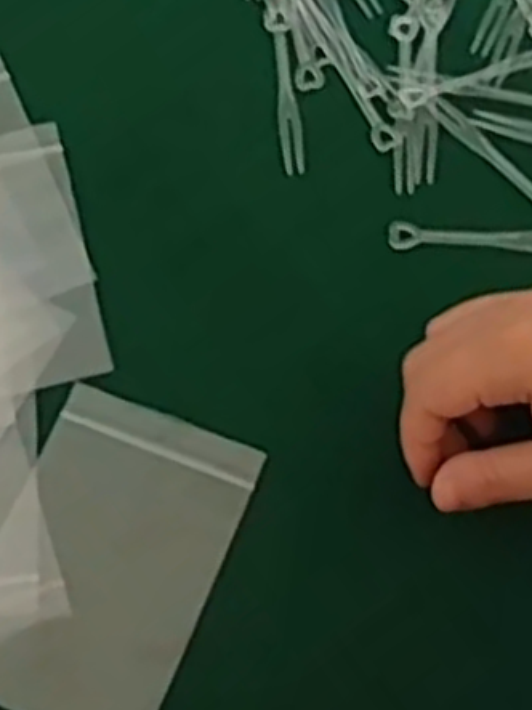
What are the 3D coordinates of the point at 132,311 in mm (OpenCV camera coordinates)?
(-53, -17, 446)

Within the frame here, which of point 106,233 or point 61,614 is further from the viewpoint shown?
point 106,233

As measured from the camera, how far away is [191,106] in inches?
19.02

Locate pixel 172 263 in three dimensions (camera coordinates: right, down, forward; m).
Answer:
(-0.038, -0.037, 0.453)

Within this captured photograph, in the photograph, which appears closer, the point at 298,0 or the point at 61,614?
the point at 61,614

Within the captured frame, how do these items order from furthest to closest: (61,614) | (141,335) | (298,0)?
1. (298,0)
2. (141,335)
3. (61,614)

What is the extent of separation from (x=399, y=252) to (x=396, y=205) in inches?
0.81

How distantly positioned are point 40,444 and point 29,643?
76 millimetres

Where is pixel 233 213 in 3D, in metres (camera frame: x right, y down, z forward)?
(-0.013, -0.058, 0.461)

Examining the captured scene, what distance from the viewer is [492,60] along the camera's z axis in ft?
1.584

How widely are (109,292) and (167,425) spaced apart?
6.5 cm

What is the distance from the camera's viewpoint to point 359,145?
1.545 feet

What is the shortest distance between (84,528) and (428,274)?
0.554 feet

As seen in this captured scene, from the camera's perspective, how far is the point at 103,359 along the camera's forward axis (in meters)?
0.437

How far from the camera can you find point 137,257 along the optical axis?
456mm

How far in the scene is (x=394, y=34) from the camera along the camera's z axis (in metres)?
0.490

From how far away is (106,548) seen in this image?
0.412m

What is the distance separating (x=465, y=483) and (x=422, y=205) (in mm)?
131

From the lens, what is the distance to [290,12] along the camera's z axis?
0.499 m

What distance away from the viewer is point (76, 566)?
0.409 meters

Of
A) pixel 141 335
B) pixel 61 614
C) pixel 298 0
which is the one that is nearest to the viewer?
pixel 61 614

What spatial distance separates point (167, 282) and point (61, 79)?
111 millimetres
